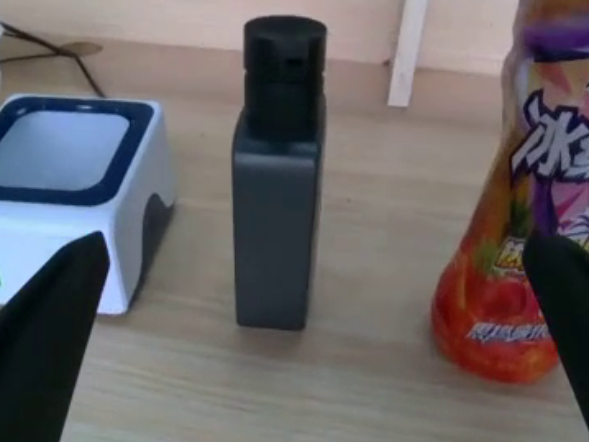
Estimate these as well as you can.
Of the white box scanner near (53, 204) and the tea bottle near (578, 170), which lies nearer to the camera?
The tea bottle.

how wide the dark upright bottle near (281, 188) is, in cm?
~3.4 cm.

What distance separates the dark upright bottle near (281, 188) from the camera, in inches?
~8.2 in.

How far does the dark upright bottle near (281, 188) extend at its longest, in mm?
~135 mm.

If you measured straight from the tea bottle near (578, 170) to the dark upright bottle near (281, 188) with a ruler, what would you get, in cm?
~10.1 cm.

